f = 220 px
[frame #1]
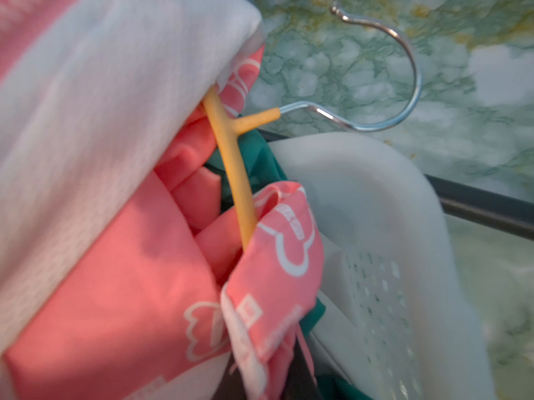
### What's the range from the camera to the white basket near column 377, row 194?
Looks like 9.4 centimetres.

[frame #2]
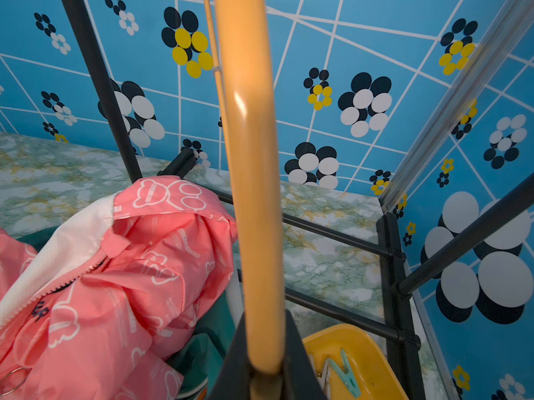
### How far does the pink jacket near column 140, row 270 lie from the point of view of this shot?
About 19.9 centimetres.

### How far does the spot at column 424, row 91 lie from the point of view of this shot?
The spot at column 424, row 91 sits about 48.4 centimetres away.

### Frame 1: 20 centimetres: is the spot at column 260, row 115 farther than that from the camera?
no

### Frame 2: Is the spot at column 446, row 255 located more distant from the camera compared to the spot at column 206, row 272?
yes

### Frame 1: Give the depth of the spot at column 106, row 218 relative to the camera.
About 5.9 centimetres from the camera.

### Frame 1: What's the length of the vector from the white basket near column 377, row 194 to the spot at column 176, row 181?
~7.9 centimetres

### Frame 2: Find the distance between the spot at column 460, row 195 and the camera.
Close to 46.2 centimetres.

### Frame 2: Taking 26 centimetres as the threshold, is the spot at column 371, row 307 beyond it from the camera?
yes

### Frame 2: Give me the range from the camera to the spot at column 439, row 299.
The spot at column 439, row 299 sits about 47.7 centimetres away.

